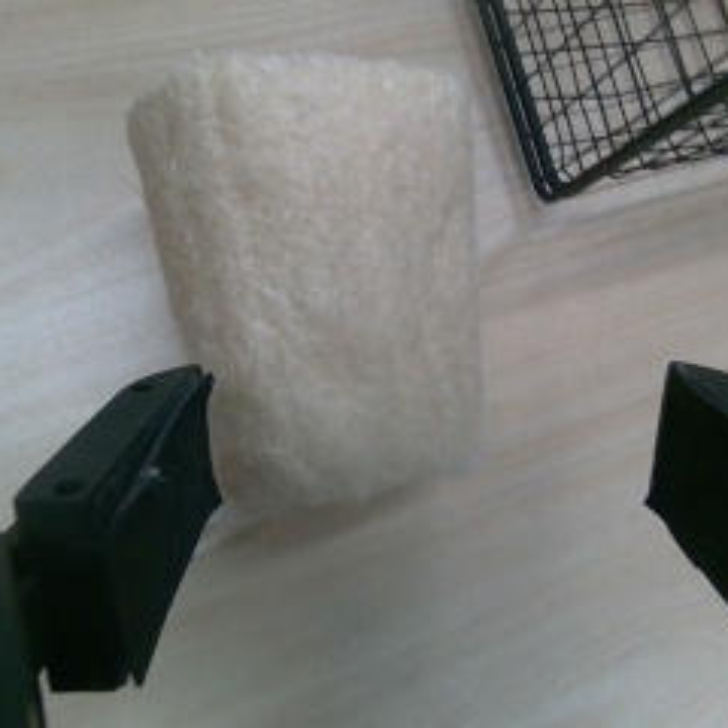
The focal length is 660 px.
Grasp planning: width of the sponge?
A) 2.7 cm
B) 1.3 cm
C) 5.5 cm
D) 0.6 cm
=> C
